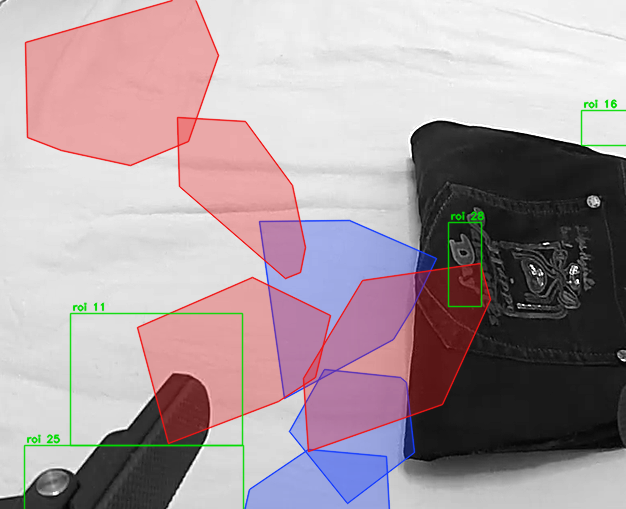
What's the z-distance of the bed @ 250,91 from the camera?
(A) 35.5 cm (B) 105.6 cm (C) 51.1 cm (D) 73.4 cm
(C) 51.1 cm
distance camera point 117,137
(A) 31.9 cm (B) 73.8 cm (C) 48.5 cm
(C) 48.5 cm
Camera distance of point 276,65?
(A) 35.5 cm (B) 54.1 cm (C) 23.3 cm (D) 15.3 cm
(B) 54.1 cm
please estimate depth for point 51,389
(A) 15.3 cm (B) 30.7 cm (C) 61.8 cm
(B) 30.7 cm
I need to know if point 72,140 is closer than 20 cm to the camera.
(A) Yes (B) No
(B) No
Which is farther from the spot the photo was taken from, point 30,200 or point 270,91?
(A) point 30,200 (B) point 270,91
(B) point 270,91
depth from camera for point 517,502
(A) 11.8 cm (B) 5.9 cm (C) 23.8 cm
(C) 23.8 cm
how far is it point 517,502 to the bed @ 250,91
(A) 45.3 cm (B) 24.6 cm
(A) 45.3 cm
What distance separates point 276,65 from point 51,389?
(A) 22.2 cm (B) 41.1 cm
(B) 41.1 cm
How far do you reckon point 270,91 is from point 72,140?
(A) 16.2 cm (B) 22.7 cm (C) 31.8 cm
(B) 22.7 cm
